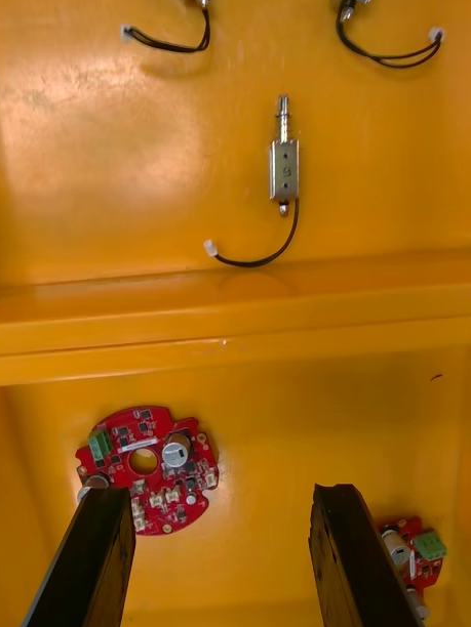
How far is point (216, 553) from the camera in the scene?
298 millimetres

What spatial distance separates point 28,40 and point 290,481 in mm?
307

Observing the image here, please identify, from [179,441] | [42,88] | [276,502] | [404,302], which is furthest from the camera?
[276,502]

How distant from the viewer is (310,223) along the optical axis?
0.233 metres

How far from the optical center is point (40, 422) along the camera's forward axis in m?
0.263

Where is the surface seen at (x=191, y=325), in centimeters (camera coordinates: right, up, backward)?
(-2.0, -0.5, -18.1)

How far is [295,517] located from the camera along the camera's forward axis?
0.955 ft

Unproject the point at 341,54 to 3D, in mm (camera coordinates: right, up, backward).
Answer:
(55, 136, -209)

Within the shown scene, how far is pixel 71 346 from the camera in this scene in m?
0.182

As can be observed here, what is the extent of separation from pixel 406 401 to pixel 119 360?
7.45 inches

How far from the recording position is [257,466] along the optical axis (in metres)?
0.277

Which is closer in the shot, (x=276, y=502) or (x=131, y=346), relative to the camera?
(x=131, y=346)

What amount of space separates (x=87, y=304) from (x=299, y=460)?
0.176m

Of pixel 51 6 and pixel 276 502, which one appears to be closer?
pixel 51 6

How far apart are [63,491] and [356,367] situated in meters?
0.218

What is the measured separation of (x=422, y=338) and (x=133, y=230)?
6.39 inches

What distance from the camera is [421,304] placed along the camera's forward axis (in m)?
0.182

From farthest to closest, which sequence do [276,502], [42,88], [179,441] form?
[276,502] > [179,441] > [42,88]

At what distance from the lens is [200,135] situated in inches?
8.58

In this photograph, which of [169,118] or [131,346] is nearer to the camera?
[131,346]

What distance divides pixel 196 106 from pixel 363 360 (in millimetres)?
180

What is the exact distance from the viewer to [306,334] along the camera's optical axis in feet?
0.604

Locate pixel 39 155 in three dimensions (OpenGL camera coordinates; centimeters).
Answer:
(-10.8, 8.8, -21.7)
